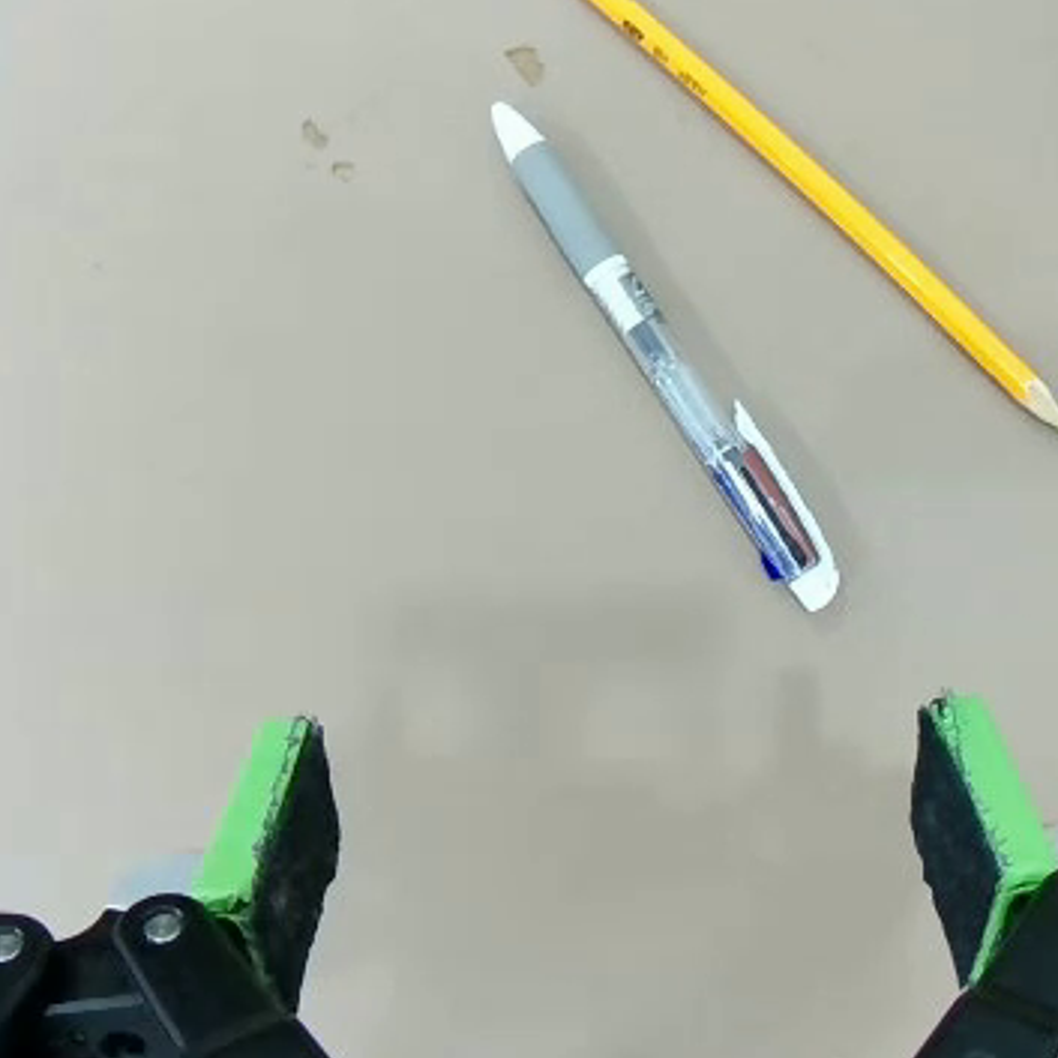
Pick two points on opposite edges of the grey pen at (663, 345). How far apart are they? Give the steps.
True span ≈ 14.0 cm
Opposite edges: (511, 109), (828, 600)
Apparent span = √((828 − 511)² + (600 − 109)²) = 584 px
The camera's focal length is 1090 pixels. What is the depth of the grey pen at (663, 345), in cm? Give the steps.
Depth = focal length × true span / apparent span = 1090 × 14.0 / 584 = 26.1 cm
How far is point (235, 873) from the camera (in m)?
0.10
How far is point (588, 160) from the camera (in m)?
0.26
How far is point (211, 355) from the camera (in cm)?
26.8
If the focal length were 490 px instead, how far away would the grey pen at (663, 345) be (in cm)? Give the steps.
Depth = focal length × true span / apparent span = 490 × 14.0 / 584 = 11.7 cm
